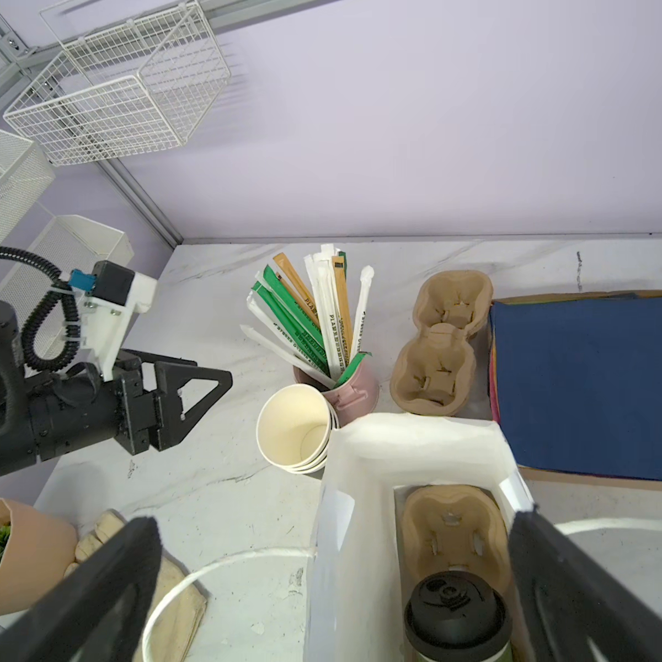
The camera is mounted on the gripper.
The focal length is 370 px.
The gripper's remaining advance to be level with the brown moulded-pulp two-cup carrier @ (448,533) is 22 cm.
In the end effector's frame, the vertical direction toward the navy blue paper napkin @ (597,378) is down.
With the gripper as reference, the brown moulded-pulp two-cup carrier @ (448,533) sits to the right.
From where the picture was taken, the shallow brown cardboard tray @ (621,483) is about 39 cm away.
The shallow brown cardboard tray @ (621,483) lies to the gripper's right.
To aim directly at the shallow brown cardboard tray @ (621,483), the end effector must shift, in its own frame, down.
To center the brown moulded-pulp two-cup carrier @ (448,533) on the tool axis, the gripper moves 14 cm to the right and 31 cm down.
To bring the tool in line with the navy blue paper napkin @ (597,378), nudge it right.
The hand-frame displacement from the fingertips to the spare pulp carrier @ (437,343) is 14 cm to the right, 16 cm down and 38 cm forward.
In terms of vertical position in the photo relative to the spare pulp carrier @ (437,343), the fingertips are further down.
